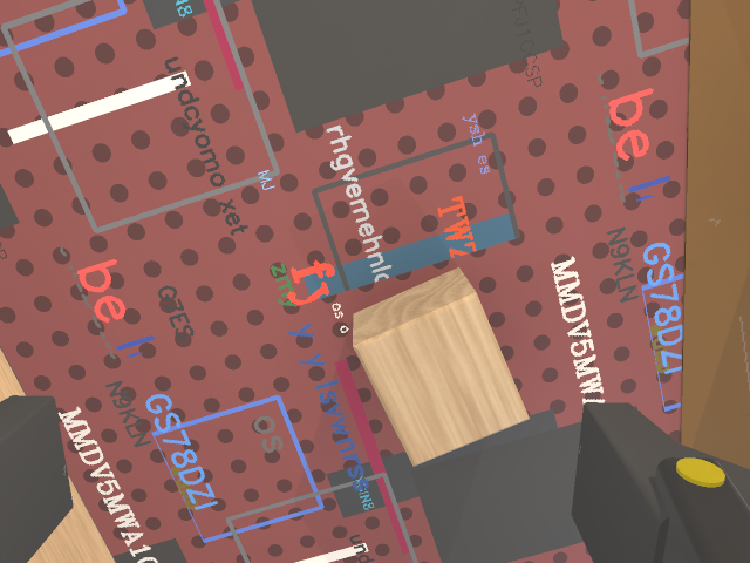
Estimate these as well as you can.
Comparing point x=667, y=386 with point x=478, y=337, the fingertips are nearer to point x=478, y=337.
The straight-line distance between the gripper tips and the block near x=437, y=367 is 86 mm.
The approach depth from the fingertips to point x=231, y=95 is about 107 mm.
The lateral move that lines the hand up with point x=231, y=95 is 38 mm to the left.
